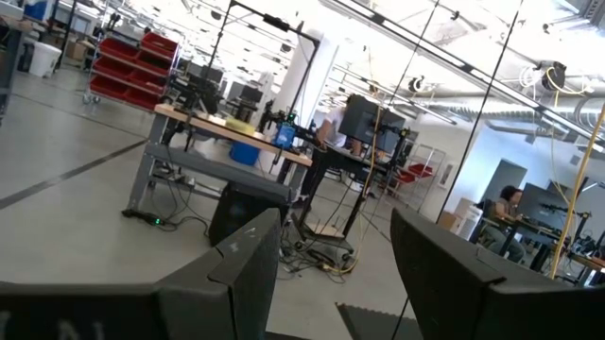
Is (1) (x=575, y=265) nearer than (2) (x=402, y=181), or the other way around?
(1) (x=575, y=265)

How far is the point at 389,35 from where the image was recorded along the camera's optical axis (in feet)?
10.83

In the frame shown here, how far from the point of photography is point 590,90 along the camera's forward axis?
12.579ft

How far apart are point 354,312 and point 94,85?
497.5 centimetres

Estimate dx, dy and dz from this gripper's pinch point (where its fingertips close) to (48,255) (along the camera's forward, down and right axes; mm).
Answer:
(1423, 398, -1306)

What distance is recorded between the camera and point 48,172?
232.5 cm

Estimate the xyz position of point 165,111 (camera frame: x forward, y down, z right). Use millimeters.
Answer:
(2072, -416, -944)

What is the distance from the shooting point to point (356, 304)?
7.354 feet

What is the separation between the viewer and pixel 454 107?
518.4 centimetres

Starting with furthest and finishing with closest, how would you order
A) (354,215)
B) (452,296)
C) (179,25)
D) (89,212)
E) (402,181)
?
(402,181) → (179,25) → (354,215) → (89,212) → (452,296)

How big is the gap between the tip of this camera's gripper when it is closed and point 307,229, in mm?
2852

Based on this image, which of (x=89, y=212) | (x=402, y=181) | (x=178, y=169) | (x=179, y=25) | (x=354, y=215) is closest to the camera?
(x=89, y=212)

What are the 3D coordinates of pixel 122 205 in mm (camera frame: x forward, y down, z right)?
(2302, 244, -1381)

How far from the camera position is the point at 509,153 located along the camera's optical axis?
4804 mm

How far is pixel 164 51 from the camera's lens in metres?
4.83

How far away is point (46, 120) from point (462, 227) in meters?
4.96

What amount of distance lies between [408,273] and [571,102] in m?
5.24

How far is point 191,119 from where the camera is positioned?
2.15 meters

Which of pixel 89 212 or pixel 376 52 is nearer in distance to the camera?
pixel 89 212

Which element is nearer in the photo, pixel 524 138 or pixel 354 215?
pixel 354 215

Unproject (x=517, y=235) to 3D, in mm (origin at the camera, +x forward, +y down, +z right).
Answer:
(3552, 732, 2488)

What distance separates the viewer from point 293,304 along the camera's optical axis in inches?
77.02

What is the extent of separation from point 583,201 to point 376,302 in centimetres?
318.7

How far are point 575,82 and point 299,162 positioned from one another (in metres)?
4.01

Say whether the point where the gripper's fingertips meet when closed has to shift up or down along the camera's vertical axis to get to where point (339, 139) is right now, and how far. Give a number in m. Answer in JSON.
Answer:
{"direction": "up", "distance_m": 0.326}

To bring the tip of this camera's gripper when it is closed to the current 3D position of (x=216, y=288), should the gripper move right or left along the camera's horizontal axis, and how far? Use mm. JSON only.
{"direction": "left", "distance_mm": 26}

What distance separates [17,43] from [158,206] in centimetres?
176.5
